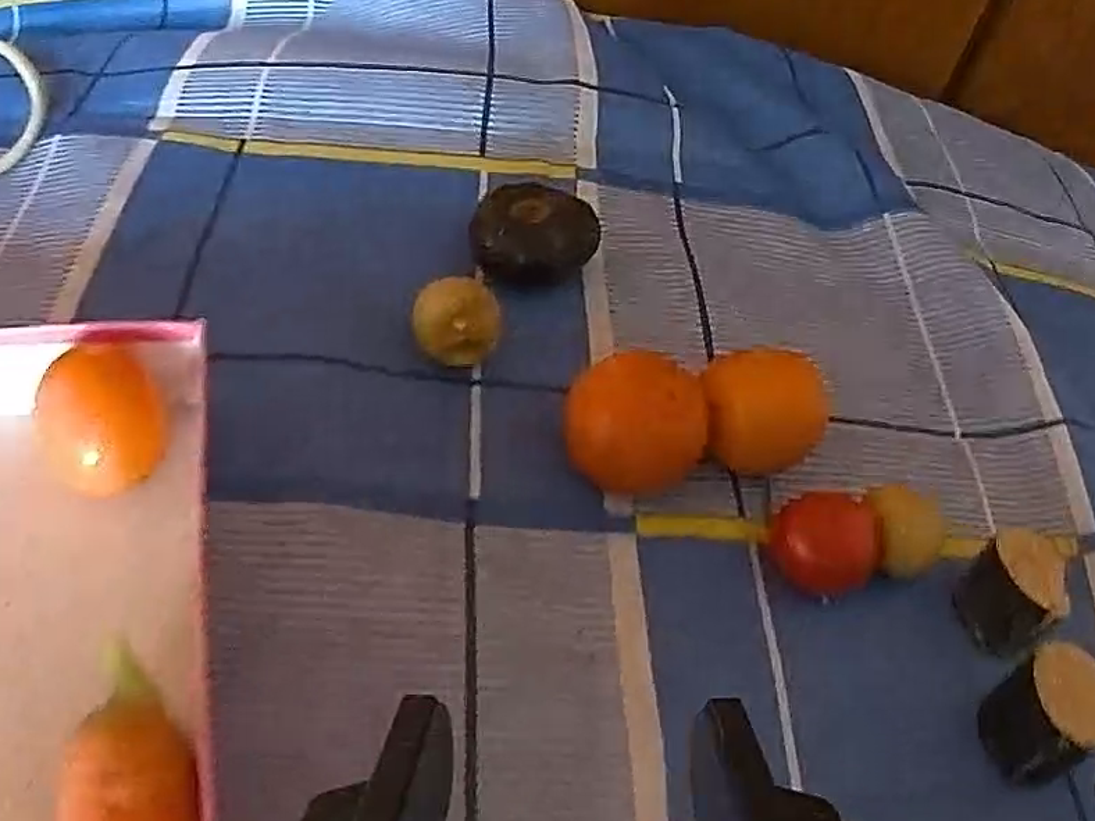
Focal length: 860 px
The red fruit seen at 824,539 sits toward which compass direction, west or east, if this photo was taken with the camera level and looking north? east
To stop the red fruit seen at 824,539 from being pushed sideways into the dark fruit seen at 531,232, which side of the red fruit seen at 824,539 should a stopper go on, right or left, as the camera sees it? left
